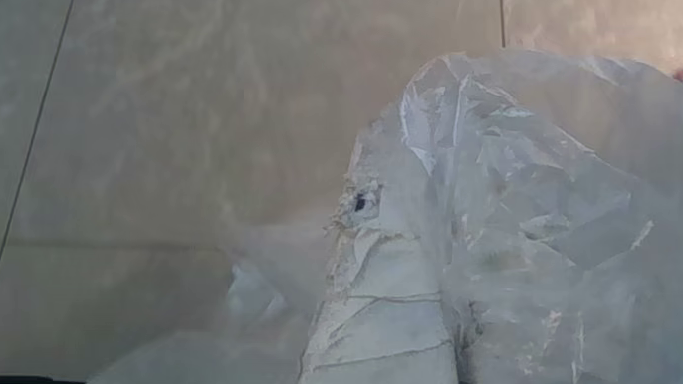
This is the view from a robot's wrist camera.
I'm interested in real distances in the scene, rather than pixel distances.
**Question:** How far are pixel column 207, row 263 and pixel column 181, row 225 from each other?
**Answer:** I get 6.0cm.

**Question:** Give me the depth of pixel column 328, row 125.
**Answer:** Roughly 81.6cm.

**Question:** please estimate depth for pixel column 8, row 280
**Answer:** Its depth is about 78.0cm.

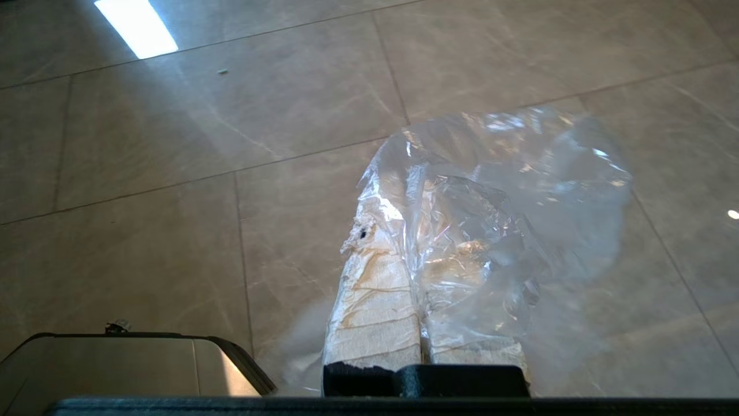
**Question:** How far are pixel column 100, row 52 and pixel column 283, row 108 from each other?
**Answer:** I get 57.9cm.

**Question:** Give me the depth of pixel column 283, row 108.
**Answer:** Roughly 90.1cm.

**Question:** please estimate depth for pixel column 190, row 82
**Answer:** Its depth is about 95.4cm.

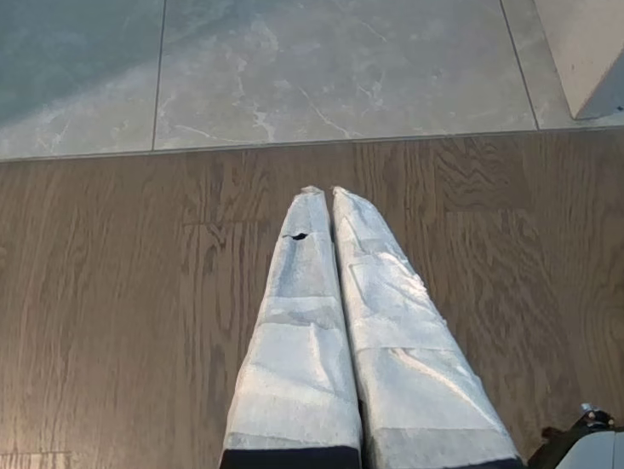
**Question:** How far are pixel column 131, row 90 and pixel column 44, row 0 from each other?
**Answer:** I get 29.7cm.

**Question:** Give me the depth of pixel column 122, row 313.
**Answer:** Roughly 75.7cm.

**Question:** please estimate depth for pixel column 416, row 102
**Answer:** Its depth is about 92.2cm.

